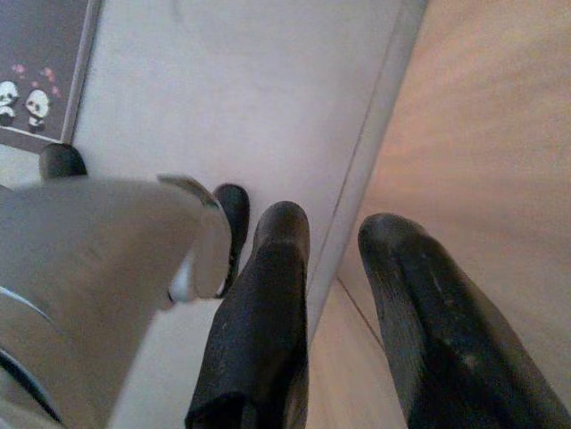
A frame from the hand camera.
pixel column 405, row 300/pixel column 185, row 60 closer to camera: pixel column 405, row 300
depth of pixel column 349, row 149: 63 centimeters
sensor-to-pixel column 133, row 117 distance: 60 centimeters
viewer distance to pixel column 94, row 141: 60 centimeters
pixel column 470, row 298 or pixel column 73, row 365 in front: pixel column 470, row 298
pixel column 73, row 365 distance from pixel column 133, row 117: 55 centimeters
